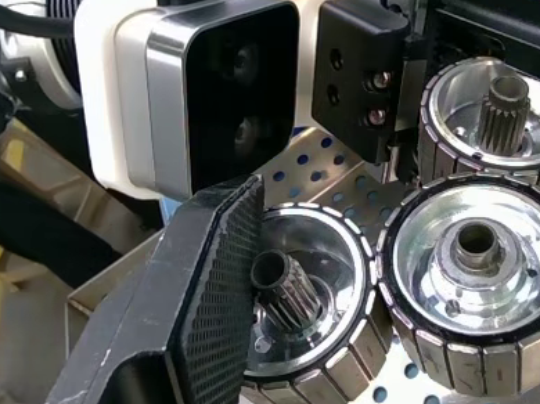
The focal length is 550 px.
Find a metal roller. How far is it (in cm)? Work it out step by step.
Position in the image: (483, 264)
Endpoints: (452, 388), (502, 176)
Apparent size = √((502 − 452)² + (388 − 176)²) = 218 px
Real size ≈ 3.8 cm
Depth = focal length × real size ÷ apparent size = 550 × 3.8 ÷ 218 = 9.6 cm
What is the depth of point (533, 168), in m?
0.111
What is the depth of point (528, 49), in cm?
12.1
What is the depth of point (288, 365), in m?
0.091
